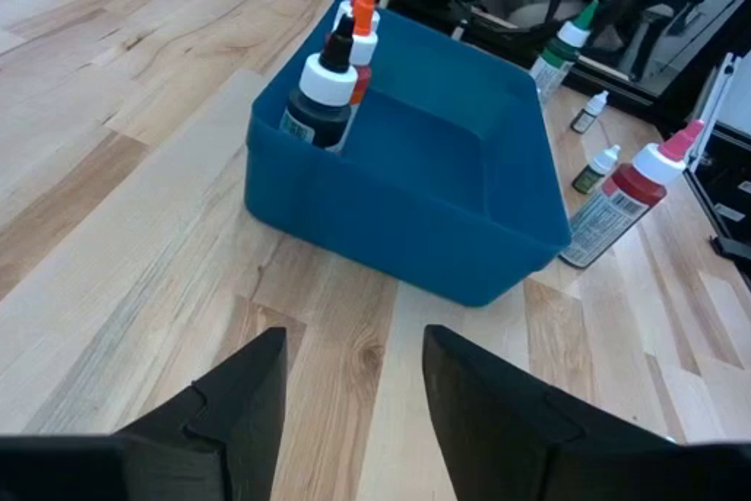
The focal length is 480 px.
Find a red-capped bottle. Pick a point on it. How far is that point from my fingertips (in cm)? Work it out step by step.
Where the fingertips would meet: pixel (359, 350), depth ≈ 11.0 cm
Red-capped bottle: pixel (631, 190), depth ≈ 31.4 cm
Forward = object depth - fingertip depth = 31.4 - 11.0 = 20.4 cm
Right of the fingertips ≈ 20.2 cm
Down from the fingertips ≈ -7.1 cm
Total distance = √(forward² + right² + down²) = √(20.4² + 20.2² + (-7.1)²) = 29.6 cm
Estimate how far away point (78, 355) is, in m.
0.204
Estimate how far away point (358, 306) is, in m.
0.272
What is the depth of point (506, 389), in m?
0.073
